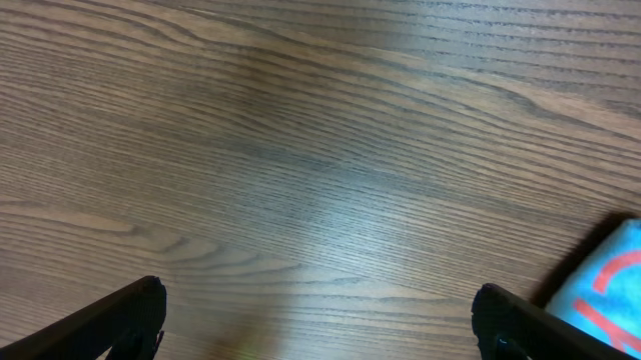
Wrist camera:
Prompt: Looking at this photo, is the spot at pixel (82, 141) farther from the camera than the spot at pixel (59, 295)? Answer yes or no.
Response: no

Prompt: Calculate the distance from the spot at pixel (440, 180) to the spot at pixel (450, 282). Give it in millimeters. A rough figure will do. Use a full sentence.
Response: The spot at pixel (440, 180) and the spot at pixel (450, 282) sit about 88 mm from each other.

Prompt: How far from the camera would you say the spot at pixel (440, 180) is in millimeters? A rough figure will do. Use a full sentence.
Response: The distance from the camera to the spot at pixel (440, 180) is 210 mm.

